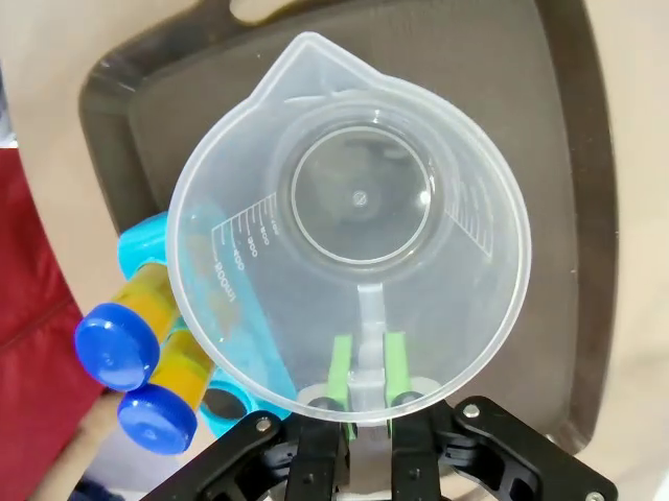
Operator: What is the direct line distance between the spot at (339, 395) and the spot at (125, 138)? In cm, please. Round it.
Robot: roughly 19 centimetres
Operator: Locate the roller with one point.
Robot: This image doesn't seem to have a roller in it.
Operator: Depth of the small blue rack at pixel (141, 245) from the viewer? In cm, please. Round it.
Robot: roughly 16 centimetres
Operator: dist the spot at (533, 207) to the spot at (310, 210)? In cm, please. Round it.
Robot: roughly 13 centimetres
